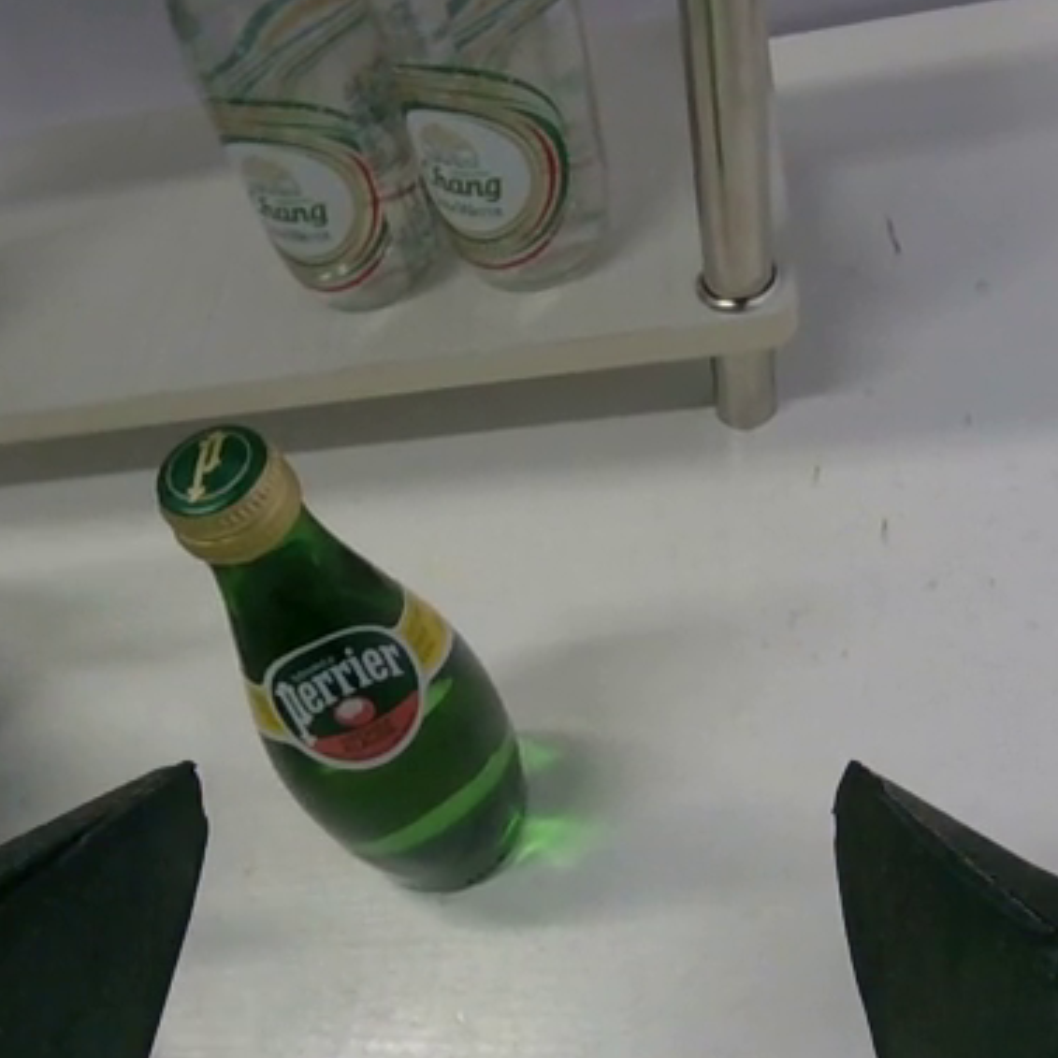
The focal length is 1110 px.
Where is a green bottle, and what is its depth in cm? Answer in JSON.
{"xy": [383, 725], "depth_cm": 28.0}
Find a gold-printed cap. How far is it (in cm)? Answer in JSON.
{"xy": [228, 492], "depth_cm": 22.5}
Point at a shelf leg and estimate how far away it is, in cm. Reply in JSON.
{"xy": [739, 99], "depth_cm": 32.3}
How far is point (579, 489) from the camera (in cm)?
44.5
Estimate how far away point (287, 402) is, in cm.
42.6
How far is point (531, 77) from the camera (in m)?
0.338
